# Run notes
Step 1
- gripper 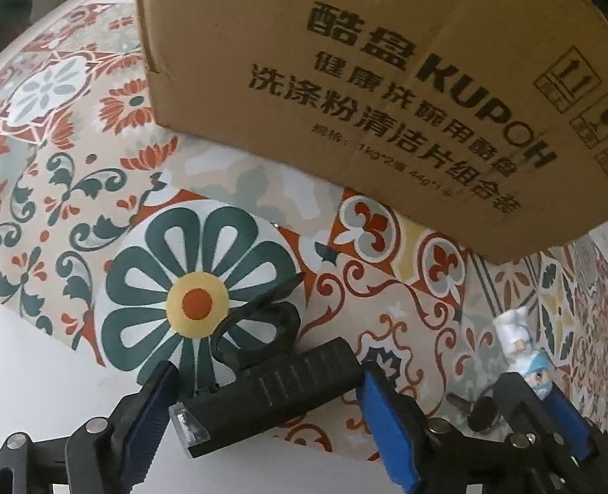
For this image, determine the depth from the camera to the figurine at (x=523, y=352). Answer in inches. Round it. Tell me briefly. Its depth is about 5 inches.
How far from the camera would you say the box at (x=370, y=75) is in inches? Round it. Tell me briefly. Somewhere near 4 inches.
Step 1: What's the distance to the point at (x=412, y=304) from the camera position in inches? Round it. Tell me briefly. Around 6 inches.
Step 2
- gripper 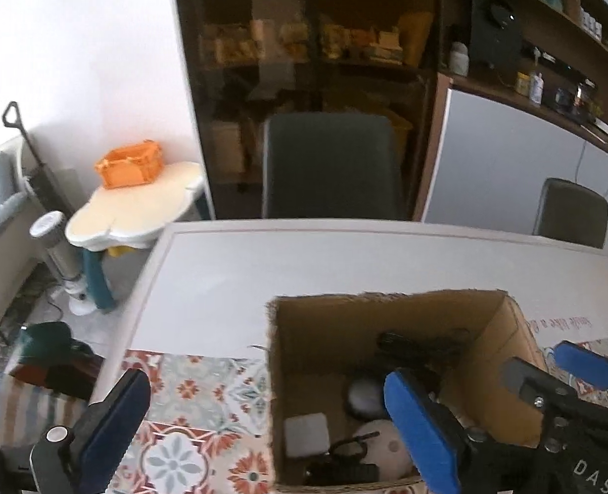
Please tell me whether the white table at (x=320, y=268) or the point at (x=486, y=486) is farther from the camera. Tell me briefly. The white table at (x=320, y=268) is the farther one.
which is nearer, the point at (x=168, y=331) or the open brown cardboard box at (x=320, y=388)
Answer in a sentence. The open brown cardboard box at (x=320, y=388) is closer to the camera.
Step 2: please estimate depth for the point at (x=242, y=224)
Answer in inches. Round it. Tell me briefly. Its depth is about 23 inches.
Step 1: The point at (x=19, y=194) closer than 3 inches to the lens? no
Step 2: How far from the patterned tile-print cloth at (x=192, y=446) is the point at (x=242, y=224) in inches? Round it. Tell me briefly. I get 16 inches.
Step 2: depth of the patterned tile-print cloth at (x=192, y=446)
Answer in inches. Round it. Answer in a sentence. The camera is 10 inches from the patterned tile-print cloth at (x=192, y=446).
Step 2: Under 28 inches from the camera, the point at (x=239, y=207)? no
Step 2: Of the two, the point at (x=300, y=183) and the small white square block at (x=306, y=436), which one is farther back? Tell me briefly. The point at (x=300, y=183) is more distant.
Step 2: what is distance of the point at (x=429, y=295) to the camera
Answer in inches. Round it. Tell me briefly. Around 10 inches.
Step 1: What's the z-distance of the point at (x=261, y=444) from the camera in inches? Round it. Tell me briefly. Maybe 4 inches.
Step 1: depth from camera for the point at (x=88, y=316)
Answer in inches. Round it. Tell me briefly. Roughly 4 inches.
